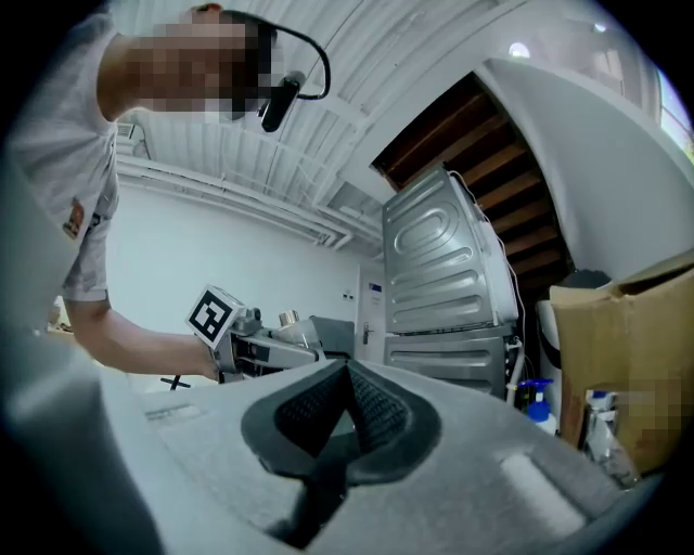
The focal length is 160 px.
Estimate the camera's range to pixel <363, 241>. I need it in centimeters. 304.0 cm, roughly.
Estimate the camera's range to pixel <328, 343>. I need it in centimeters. 191.6 cm, roughly.
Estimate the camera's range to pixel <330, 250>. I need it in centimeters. 261.5 cm, roughly.
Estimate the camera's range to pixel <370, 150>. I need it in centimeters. 126.5 cm, roughly.
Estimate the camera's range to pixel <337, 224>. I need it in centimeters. 223.6 cm, roughly.
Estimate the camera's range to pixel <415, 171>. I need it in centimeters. 143.7 cm, roughly.
